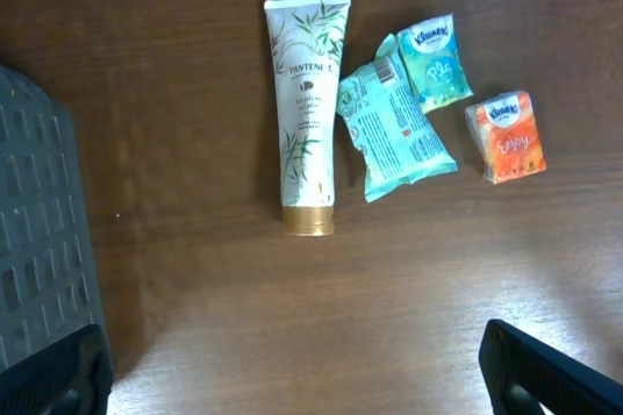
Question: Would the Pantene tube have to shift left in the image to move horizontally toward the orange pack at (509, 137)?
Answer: no

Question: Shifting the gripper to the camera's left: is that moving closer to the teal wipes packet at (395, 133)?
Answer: no

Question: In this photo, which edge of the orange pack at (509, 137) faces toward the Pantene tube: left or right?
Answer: left

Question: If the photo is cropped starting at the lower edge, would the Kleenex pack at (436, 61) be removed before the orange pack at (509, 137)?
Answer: no

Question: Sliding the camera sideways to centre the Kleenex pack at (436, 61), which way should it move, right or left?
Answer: right

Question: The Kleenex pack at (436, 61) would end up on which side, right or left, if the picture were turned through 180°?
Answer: left

